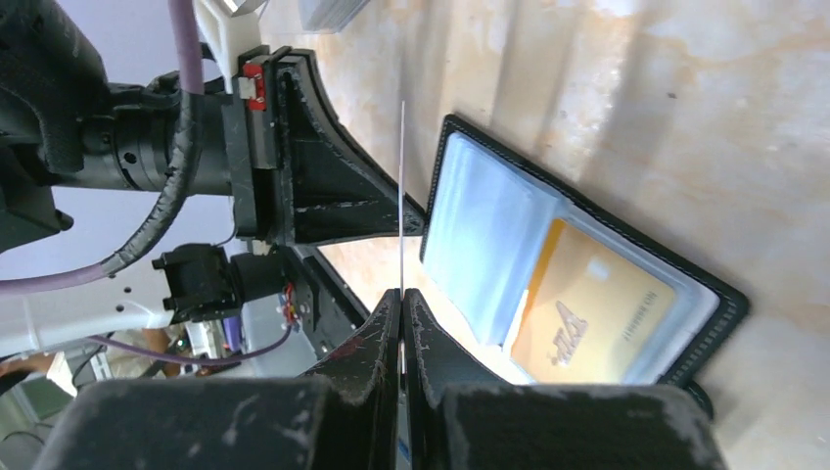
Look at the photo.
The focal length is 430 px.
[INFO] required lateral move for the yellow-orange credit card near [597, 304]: right
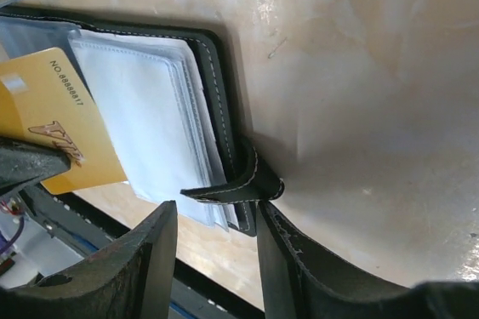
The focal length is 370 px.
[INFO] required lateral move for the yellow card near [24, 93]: left
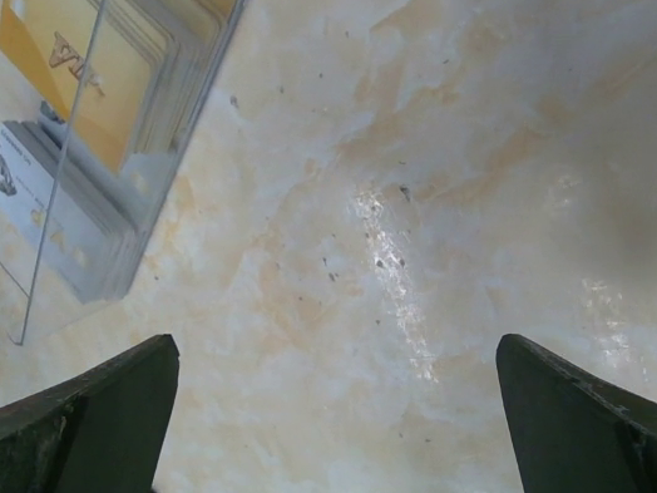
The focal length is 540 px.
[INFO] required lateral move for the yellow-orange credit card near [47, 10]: left
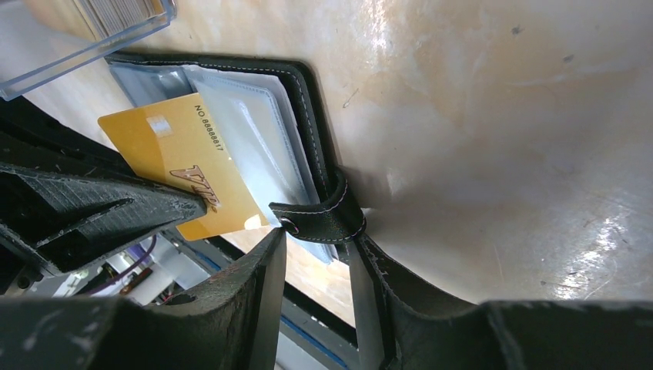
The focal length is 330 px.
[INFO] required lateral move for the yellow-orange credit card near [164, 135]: left
